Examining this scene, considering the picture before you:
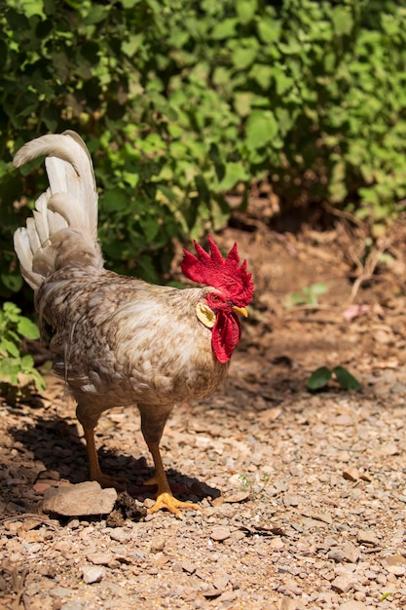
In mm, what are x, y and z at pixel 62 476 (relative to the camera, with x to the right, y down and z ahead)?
(-800, 975, 4641)

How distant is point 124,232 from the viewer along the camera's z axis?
572cm

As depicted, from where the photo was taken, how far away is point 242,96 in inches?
281

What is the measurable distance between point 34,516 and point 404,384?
3135mm

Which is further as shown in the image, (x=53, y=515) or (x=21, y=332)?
(x=21, y=332)

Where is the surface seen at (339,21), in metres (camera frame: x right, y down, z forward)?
(1.22, -2.53, 7.27)

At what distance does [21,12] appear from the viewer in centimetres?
523

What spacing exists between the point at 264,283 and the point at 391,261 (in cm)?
139

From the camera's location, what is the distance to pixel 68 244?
15.8 ft

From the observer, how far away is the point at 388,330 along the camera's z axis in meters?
6.97

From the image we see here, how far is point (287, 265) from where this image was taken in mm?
7930

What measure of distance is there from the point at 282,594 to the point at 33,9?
392cm

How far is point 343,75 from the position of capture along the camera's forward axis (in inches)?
302

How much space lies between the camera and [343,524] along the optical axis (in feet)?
14.2

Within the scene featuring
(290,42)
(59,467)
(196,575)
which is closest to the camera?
(196,575)

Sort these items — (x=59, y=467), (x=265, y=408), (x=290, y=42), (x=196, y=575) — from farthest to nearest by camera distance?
(x=290, y=42), (x=265, y=408), (x=59, y=467), (x=196, y=575)

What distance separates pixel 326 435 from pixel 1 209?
2.58 metres

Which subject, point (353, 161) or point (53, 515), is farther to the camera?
point (353, 161)

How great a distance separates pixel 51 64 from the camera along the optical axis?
5270 millimetres

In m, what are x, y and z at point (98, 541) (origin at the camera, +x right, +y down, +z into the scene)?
(-0.50, 1.13, 3.91)

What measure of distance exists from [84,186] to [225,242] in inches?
126

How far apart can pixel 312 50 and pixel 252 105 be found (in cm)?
72

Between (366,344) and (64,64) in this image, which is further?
(366,344)
